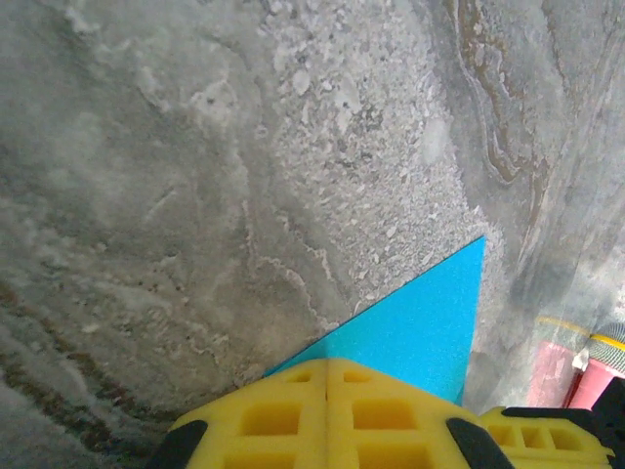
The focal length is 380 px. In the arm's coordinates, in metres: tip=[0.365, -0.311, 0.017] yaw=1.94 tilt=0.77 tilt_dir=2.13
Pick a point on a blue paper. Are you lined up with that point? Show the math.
Blue paper: at (413, 336)
Where the gripper would land if lowered vertically: (319, 376)
Offset right in the image ≈ 0.041 m
Offset up in the image ≈ -0.007 m, ignoring height (the point only appears above the landing spot because of the viewpoint)
Image right, in the arm's axes = (cos(yaw), sin(yaw)) = (cos(1.94), sin(1.94)) = (-0.361, 0.933)
Image up, in the arm's axes = (-sin(yaw), cos(yaw)) = (-0.933, -0.361)
Move = offset right × image right + offset up × image up = 0.041 × (-0.361, 0.933) + (-0.007) × (-0.933, -0.361) = (-0.008, 0.041) m
New position = tip + move = (0.365, -0.311) + (-0.008, 0.041) = (0.357, -0.270) m
Distance to move = √((-0.008)² + 0.041²) = 0.042 m
Lined up (within 0.02 m)? 0.042 ≥ 0.02, so no
